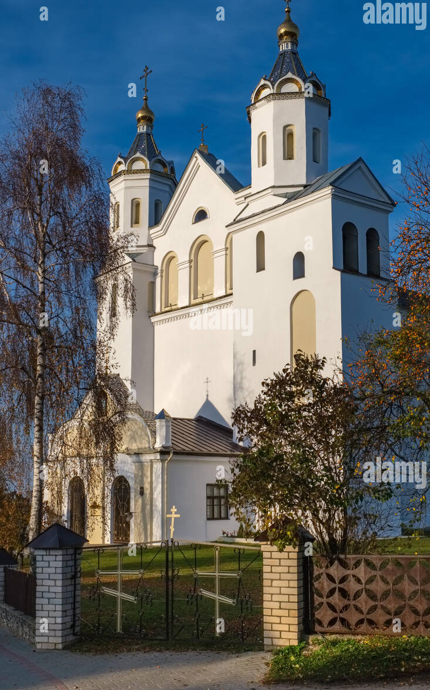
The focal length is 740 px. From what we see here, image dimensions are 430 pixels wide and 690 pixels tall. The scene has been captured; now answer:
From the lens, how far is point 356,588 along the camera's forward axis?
9170mm

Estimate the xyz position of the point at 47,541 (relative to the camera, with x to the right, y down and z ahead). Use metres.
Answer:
(-2.34, 2.76, 10.44)

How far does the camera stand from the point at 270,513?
10306 mm

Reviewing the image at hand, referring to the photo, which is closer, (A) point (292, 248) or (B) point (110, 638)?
(B) point (110, 638)

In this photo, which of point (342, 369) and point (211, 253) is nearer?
point (342, 369)

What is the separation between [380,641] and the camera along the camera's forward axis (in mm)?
8644

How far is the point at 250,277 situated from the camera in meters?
27.6

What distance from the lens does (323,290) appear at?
81.1ft

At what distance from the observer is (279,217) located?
2664 cm

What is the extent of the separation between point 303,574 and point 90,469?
27.2ft

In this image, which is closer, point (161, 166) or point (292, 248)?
point (292, 248)

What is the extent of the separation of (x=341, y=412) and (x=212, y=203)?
862 inches

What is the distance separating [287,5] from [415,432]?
23.7 m

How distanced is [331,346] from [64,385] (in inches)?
424

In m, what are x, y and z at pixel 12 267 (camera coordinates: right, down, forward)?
(-4.46, -1.70, 16.40)

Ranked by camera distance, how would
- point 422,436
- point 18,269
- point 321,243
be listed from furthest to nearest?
point 321,243 > point 18,269 > point 422,436

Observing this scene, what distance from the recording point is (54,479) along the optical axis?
1663 centimetres

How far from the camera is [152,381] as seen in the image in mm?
33488

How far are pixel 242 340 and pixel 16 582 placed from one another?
16234 mm

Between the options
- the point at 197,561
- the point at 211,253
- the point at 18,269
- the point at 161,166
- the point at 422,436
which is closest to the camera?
the point at 422,436

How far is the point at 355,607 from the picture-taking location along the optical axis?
915 cm

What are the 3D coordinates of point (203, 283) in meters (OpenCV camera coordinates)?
(-0.48, -2.62, 31.86)

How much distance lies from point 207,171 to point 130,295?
16121 mm
